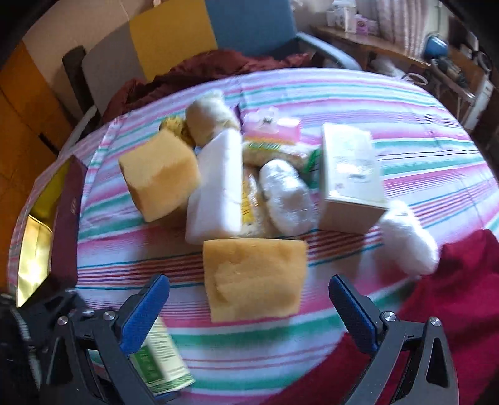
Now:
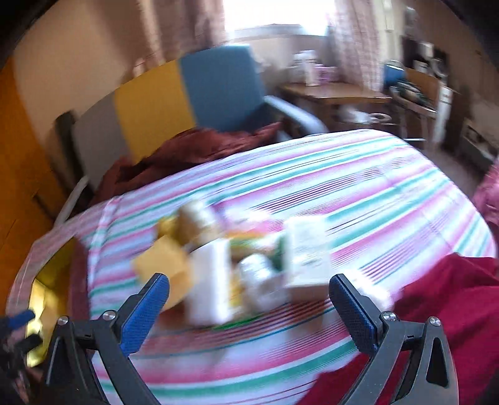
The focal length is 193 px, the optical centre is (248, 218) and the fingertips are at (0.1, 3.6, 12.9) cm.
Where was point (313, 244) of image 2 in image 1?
[357, 157]
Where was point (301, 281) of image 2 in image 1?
[342, 197]
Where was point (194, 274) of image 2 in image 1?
[198, 172]
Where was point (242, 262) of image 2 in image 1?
[263, 168]
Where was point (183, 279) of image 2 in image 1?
[184, 173]
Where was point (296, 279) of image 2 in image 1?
[336, 194]
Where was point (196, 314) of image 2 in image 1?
[199, 221]
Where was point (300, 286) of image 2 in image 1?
[342, 202]
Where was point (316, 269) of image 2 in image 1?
[361, 187]
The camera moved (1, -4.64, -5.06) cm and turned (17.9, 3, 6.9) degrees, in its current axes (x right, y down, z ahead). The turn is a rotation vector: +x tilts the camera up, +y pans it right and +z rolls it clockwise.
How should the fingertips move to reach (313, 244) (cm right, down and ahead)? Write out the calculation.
Same point in image 1: (357, 157)
Lens distortion: too large to triangulate
Estimated depth ≈ 20.9 cm
Right of the camera ≈ 7.3 cm
Down from the camera ≈ 2.9 cm
Offset = (right, down, depth) - fingertips = (7.3, 2.9, 20.9) - (0.1, 3.6, 12.9) = (7.2, -0.7, 8.0) cm
Would the fingertips close on that exact spot? no
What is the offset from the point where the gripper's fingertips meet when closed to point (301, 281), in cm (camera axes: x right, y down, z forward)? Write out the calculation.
Same point in image 1: (342, 197)
Lens distortion: too large to triangulate
Estimated depth ≈ 18.2 cm
Right of the camera ≈ 5.3 cm
Down from the camera ≈ 6.3 cm
Offset = (right, down, depth) - fingertips = (5.3, 6.3, 18.2) - (0.1, 3.6, 12.9) = (5.2, 2.7, 5.3) cm
Would the fingertips close on that exact spot? no
